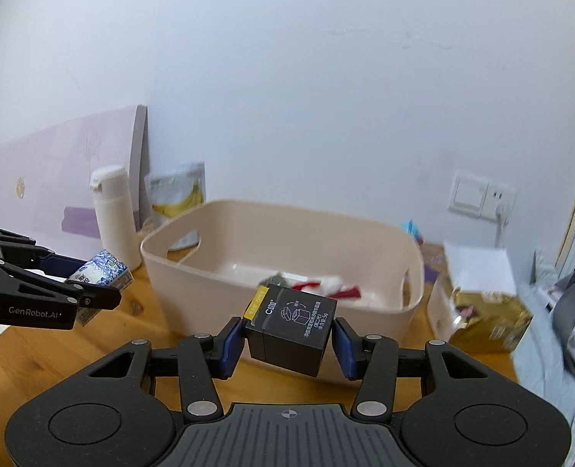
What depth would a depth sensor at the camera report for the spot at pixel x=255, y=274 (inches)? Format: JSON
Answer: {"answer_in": 17.9}
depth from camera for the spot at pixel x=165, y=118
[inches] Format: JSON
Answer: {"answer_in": 26.6}
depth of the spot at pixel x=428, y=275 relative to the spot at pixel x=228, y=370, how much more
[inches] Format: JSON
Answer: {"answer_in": 15.3}
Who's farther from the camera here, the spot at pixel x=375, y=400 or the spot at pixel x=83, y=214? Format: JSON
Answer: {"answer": "spot at pixel x=83, y=214"}
